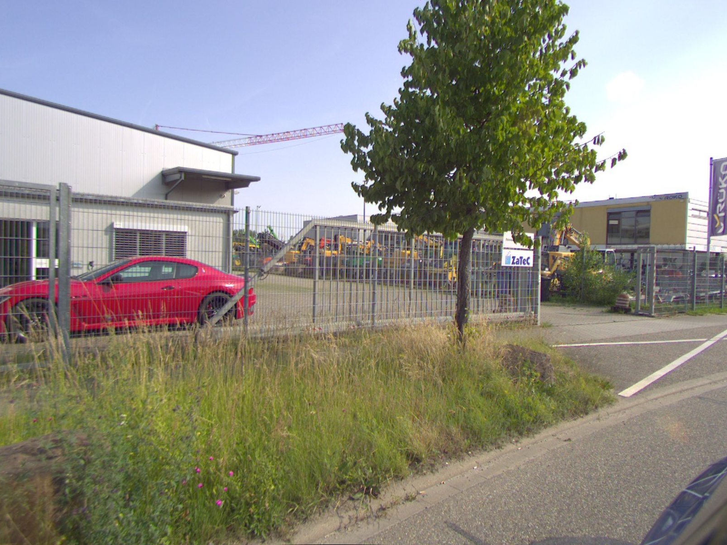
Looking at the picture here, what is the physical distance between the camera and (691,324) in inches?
517

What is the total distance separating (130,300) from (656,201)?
45842mm

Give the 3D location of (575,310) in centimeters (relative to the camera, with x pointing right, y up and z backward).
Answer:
(709, -124, -1571)

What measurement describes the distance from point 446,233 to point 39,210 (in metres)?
12.1

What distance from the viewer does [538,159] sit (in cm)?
461

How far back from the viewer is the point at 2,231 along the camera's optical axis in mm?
16273

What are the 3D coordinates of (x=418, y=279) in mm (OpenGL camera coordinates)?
(1039, -122, -8737)

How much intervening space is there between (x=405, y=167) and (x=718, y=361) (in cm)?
666

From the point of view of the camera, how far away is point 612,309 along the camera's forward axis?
51.8 ft

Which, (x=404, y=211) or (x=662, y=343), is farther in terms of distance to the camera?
(x=662, y=343)

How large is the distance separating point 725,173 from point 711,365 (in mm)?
15124

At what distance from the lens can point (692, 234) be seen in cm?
3988

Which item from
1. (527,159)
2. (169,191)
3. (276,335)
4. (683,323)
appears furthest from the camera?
(169,191)

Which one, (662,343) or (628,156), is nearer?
(628,156)

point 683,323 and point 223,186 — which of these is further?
point 223,186

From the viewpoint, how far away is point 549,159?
5077 mm

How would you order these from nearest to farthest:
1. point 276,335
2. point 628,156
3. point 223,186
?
point 628,156
point 276,335
point 223,186

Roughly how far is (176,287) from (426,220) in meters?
5.03

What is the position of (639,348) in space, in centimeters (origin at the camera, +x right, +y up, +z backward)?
(510, -135, -874)

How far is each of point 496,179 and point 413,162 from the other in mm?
912

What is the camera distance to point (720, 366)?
300 inches

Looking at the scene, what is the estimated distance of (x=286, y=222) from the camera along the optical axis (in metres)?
6.98

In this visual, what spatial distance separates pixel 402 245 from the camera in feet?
28.8
